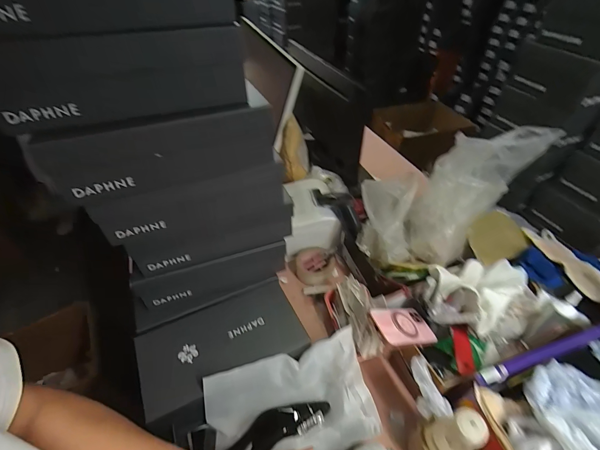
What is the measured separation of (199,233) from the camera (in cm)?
53.6

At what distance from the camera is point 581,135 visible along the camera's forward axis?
0.703 meters

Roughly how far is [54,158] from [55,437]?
298mm

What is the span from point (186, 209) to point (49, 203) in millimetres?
1580

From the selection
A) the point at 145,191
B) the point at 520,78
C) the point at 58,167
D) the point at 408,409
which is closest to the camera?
the point at 58,167

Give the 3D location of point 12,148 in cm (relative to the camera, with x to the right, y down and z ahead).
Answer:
(-119.1, -31.6, 127.2)

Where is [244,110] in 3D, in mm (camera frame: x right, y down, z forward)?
(-77, -157, 421)

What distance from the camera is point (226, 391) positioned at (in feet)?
1.753

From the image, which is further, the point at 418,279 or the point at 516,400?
the point at 418,279

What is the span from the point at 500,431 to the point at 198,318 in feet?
1.742

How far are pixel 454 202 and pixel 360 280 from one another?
0.265 meters

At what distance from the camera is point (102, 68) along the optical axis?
1.171 ft

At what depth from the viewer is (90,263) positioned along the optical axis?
1.699 metres

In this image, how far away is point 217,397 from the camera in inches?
21.06

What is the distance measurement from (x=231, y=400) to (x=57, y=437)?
0.984 feet

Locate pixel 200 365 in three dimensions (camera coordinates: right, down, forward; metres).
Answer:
(-0.178, 0.251, 0.548)

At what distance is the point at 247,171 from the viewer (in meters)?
0.489

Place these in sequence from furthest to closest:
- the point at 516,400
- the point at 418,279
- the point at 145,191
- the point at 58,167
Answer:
the point at 418,279 > the point at 516,400 > the point at 145,191 > the point at 58,167

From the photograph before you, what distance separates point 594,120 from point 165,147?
0.877 metres

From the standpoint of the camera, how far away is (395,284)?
0.641m

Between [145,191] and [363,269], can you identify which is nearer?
[145,191]

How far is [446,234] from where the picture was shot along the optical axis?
64.4cm

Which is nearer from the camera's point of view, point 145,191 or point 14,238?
point 145,191
